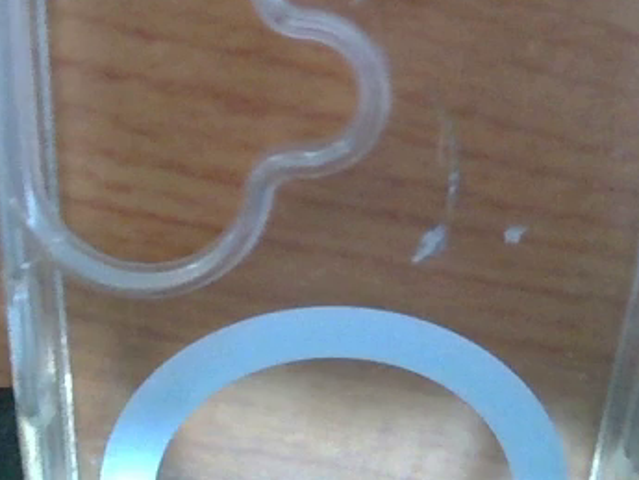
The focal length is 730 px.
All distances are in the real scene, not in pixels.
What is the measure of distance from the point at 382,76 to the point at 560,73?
0.78 inches

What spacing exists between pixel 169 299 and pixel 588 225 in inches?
2.03

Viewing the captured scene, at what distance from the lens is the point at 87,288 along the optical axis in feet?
0.30

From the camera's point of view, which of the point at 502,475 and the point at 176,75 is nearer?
the point at 176,75

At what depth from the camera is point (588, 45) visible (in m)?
0.08

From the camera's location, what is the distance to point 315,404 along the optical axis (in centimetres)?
9.7

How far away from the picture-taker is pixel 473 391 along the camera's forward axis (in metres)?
0.10

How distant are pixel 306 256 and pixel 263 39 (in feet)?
0.09

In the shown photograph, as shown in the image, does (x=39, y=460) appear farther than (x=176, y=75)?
Yes

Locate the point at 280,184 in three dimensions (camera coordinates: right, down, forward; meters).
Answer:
(-0.005, -0.007, 0.085)

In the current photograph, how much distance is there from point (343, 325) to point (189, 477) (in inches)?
1.24

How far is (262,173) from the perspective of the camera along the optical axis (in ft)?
0.28

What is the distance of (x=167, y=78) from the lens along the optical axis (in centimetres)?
8.0

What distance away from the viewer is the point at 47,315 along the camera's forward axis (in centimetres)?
9.3

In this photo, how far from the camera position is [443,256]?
0.09 m

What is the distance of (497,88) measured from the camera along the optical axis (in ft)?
0.26

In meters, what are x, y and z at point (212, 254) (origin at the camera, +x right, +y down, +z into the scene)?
(-0.013, 0.002, 0.089)

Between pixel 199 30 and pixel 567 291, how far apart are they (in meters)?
0.05

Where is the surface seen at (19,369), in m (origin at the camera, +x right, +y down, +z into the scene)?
(-0.039, 0.017, 0.096)
